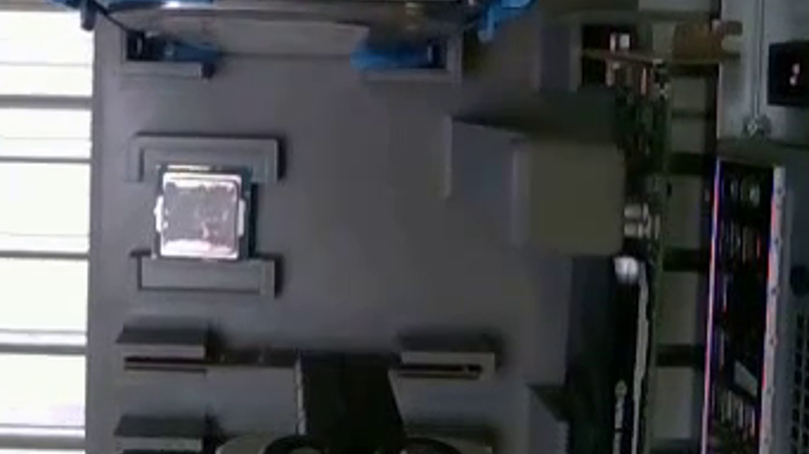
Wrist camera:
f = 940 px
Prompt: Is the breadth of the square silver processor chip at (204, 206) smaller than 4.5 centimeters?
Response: Yes.

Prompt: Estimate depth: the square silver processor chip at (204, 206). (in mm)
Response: 361

